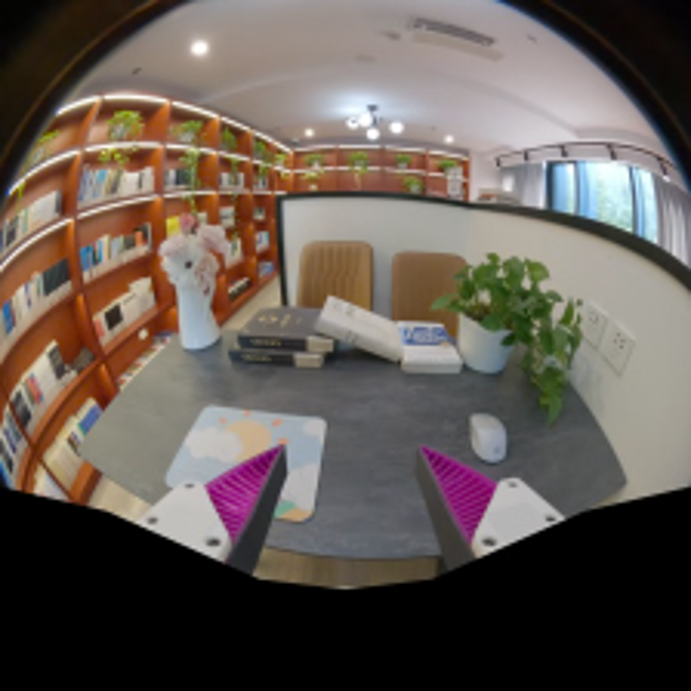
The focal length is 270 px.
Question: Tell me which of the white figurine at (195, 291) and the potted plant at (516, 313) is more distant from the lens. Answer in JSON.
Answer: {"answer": "white figurine"}

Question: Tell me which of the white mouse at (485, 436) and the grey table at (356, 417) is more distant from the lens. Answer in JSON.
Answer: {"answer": "grey table"}

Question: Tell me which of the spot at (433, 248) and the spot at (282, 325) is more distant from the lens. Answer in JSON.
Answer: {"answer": "spot at (433, 248)"}

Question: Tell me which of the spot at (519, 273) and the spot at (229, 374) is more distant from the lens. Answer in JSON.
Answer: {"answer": "spot at (229, 374)"}

